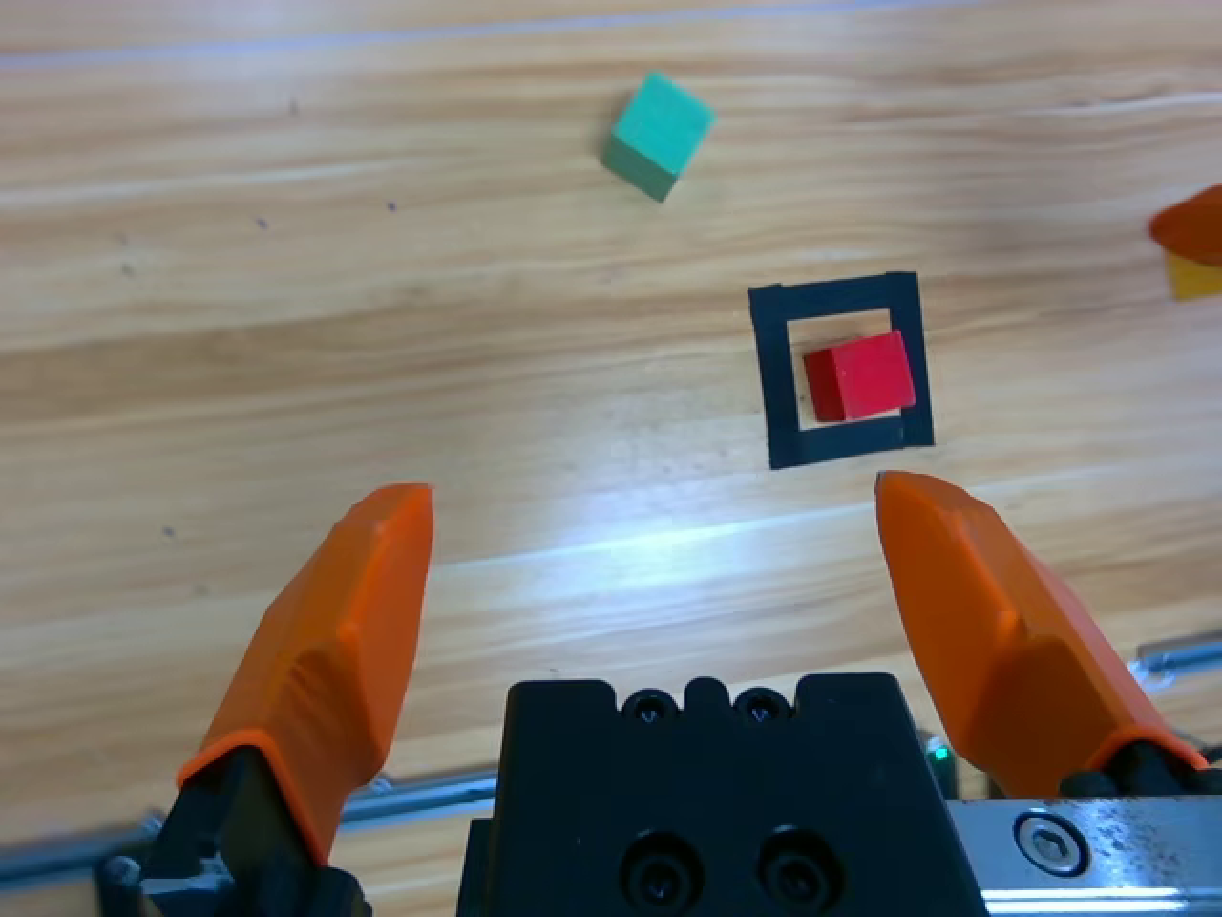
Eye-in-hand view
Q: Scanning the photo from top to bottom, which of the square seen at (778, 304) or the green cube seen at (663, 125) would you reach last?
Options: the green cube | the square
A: the square
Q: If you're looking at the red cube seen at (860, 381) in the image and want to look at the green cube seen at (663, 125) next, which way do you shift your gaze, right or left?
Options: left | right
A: left
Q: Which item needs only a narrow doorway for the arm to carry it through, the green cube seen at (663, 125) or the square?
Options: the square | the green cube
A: the green cube
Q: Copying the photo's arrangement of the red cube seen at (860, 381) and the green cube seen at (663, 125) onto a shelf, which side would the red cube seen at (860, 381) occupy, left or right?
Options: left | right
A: right
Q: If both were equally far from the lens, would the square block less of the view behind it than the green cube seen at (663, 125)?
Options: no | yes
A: no
